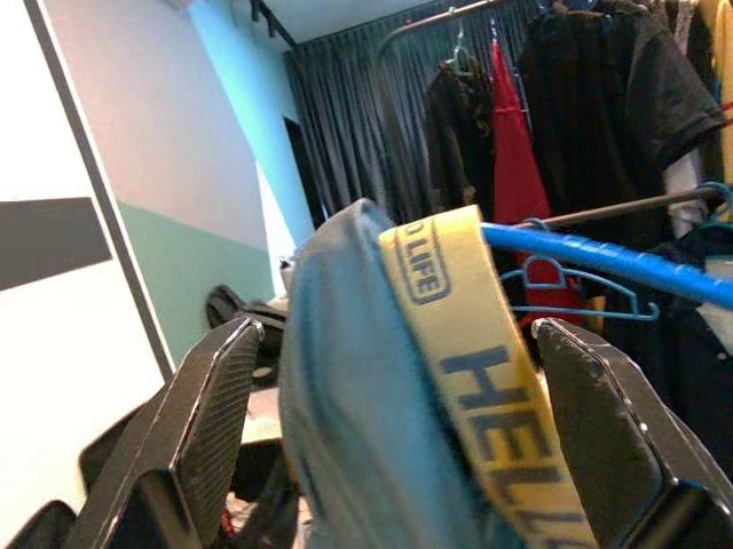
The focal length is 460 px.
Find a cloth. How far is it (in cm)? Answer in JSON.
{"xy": [443, 279], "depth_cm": 11.5}
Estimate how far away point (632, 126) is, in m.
0.874
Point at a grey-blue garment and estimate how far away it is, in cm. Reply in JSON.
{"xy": [372, 448], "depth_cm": 11.7}
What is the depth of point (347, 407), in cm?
12.0
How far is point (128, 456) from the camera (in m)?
0.068
